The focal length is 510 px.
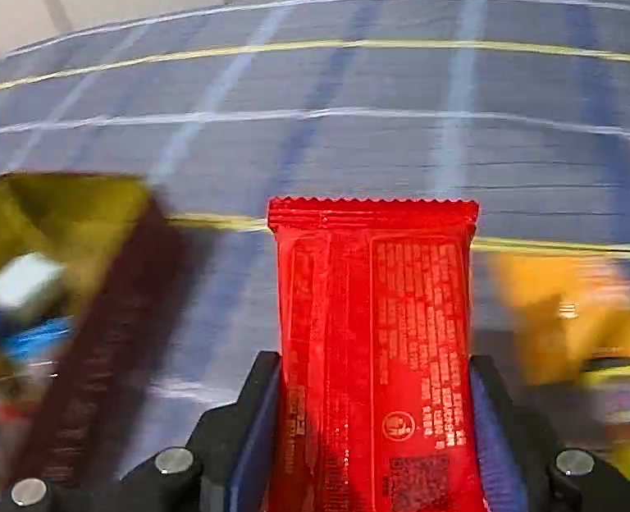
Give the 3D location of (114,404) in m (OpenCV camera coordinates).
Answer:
(-0.105, 0.077, 0.240)

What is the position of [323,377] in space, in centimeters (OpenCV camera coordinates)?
(0.2, 2.6, 10.7)

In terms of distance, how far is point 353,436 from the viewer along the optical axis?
0.323ft

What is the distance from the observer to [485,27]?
0.396 metres

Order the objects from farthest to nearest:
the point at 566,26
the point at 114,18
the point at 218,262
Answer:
the point at 114,18 > the point at 566,26 > the point at 218,262

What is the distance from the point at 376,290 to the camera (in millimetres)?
119

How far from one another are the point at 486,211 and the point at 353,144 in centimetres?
10.4

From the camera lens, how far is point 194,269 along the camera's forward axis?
28.7cm

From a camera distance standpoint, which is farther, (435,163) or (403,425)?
(435,163)

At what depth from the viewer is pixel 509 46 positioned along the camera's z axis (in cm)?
36.9

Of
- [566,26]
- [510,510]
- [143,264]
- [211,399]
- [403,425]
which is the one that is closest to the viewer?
[510,510]

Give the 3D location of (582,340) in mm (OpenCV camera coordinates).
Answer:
(103, 35, 176)

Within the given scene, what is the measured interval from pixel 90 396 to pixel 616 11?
52.5cm

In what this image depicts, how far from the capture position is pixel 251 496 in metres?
0.078

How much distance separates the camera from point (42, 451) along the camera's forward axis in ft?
0.634

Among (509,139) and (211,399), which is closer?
(211,399)

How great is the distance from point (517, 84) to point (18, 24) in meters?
1.454

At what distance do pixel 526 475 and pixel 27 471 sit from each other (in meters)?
0.207

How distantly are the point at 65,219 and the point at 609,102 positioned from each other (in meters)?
0.404

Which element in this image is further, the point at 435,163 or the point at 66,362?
the point at 435,163

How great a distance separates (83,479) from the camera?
21.7cm

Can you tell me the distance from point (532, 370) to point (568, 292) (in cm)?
3.7

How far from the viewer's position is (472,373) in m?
0.103
